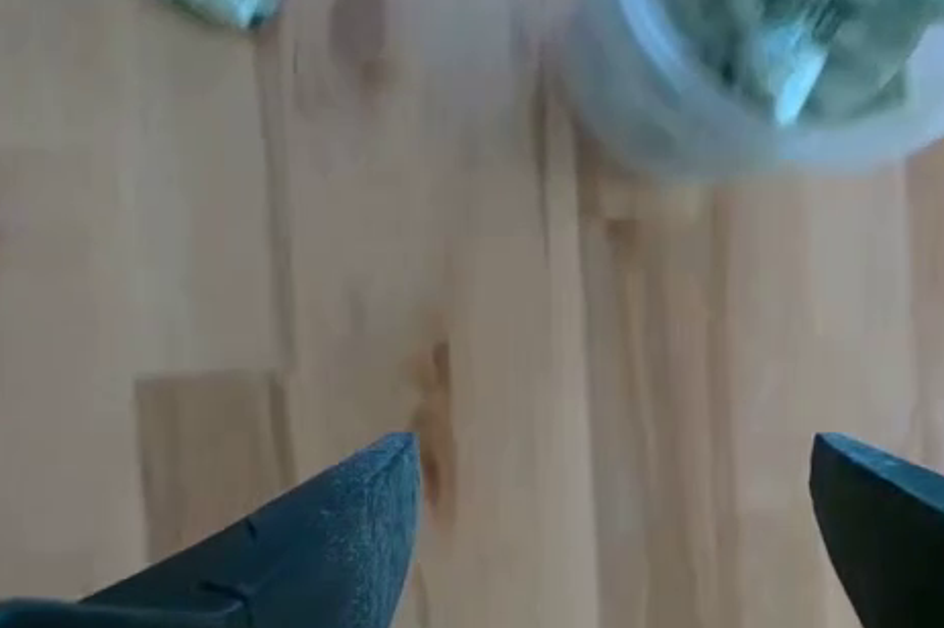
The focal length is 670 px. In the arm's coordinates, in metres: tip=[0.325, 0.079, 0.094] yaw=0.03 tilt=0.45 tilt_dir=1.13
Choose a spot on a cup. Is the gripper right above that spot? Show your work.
Cup: pixel (794, 49)
Spot straight below the gripper: (523, 415)
Error right in the picture ≈ 0.051 m
Error up in the picture ≈ 0.089 m
Picture right, in the arm's axes = (cos(yaw), sin(yaw)) = (cos(0.03), sin(0.03)) = (1.000, 0.030)
Picture up, in the arm's axes = (-sin(yaw), cos(yaw)) = (-0.030, 1.000)
Move = error right · picture right + error up · picture up = 0.051 · (1.000, 0.030) + 0.089 · (-0.030, 1.000) = (0.048, 0.091) m
New position = tip + move = (0.325, 0.079) + (0.048, 0.091) = (0.373, 0.170) m
Length of the move = √(0.048² + 0.091²) = 0.103 m
Lined up (within 0.02 m)? 0.103 ≥ 0.02, so no
